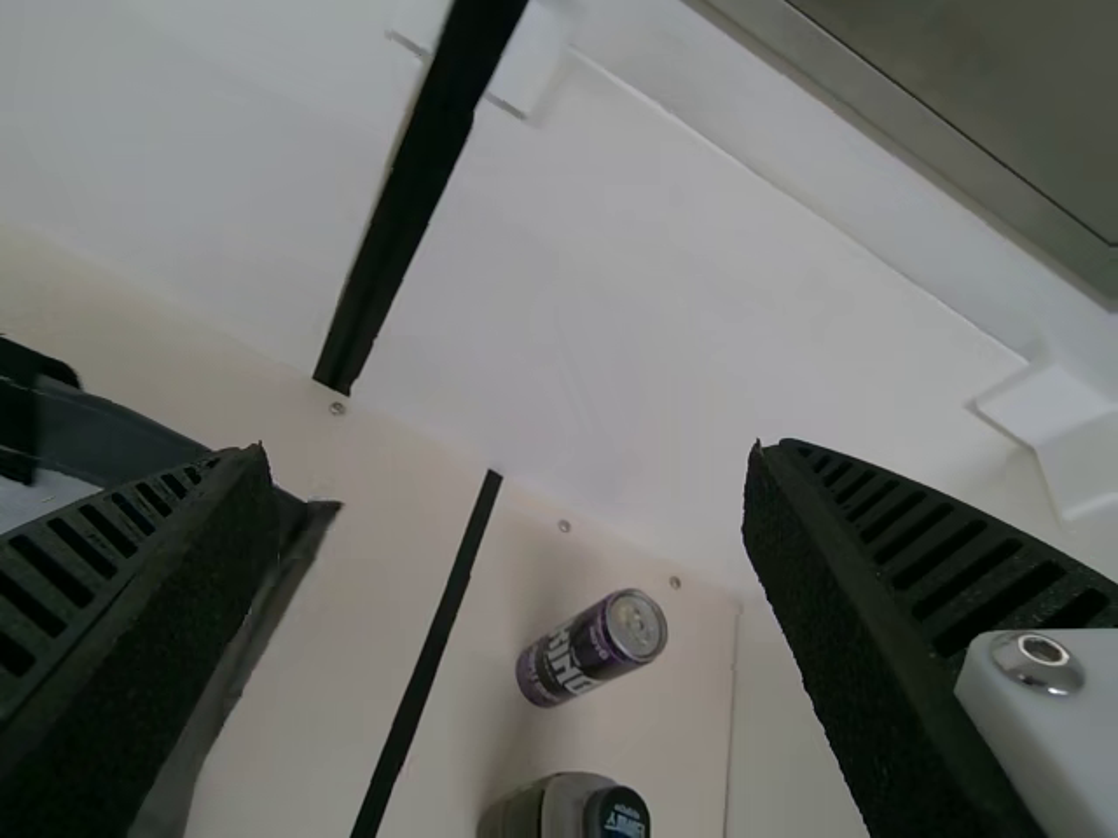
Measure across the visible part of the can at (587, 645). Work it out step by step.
Actual size ≈ 5.3 cm
Edge pixels: (571, 618), (609, 679)
Apparent size = sqrt((609 - 571)^2 + (679 - 618)^2) = 72 px
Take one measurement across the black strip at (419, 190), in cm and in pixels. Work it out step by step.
Actual size ≈ 3.7 cm
Edge pixels: (389, 177), (438, 198)
Apparent size = sqrt((438 - 389)^2 + (198 - 177)^2) = 53 px
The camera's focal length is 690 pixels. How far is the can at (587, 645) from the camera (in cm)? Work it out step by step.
Distance = focal length * actual size / apparent size = 690 * 5.3 / 72 = 50.8 cm
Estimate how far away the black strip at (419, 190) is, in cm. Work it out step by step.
Distance = focal length * actual size / apparent size = 690 * 3.7 / 53 = 48.2 cm
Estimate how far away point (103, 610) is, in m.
0.074
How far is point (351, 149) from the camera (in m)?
0.482
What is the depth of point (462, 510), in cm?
66.7
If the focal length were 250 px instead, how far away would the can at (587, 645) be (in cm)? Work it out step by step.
Distance = focal length * actual size / apparent size = 250 * 5.3 / 72 = 18.4 cm
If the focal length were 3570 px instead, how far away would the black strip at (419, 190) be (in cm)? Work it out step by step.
Distance = focal length * actual size / apparent size = 3570 * 3.7 / 53 = 249.2 cm
